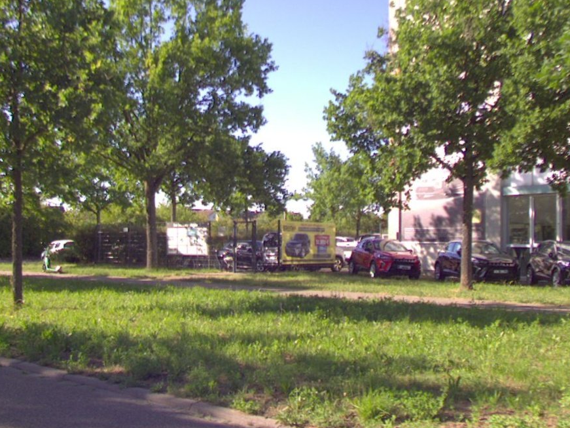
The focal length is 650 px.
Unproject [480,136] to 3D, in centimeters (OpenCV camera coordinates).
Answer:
(489, -191, 1725)

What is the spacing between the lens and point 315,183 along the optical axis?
53045 millimetres

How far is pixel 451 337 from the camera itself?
9551 mm

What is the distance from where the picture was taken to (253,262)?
2627 cm

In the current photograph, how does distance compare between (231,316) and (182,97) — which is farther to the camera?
(182,97)

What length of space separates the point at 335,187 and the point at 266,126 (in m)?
24.1

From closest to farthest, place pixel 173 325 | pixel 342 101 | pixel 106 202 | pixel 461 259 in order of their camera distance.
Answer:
pixel 173 325 < pixel 461 259 < pixel 342 101 < pixel 106 202

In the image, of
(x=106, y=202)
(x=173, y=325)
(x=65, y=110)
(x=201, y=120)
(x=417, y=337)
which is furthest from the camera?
(x=106, y=202)

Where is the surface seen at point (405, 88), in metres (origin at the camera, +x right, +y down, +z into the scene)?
(2.98, -3.08, 16.94)

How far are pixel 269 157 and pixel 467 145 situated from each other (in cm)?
688

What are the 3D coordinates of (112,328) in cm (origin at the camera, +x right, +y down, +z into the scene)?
(-292, 187, 1080)

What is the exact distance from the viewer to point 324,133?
63.3ft

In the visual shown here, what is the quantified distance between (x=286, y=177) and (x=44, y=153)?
11229 mm

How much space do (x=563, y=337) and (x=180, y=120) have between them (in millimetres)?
14978

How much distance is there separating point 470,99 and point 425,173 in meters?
2.09

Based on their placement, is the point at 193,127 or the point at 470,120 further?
the point at 193,127

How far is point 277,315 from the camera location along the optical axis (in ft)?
40.9

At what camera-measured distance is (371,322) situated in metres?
11.3

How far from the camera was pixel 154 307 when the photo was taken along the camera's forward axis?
14490mm

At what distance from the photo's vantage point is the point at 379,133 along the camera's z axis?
18175 mm

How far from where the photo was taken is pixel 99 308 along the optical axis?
14.0 metres

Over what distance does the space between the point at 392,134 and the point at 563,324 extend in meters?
8.19

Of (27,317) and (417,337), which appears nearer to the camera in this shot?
(417,337)
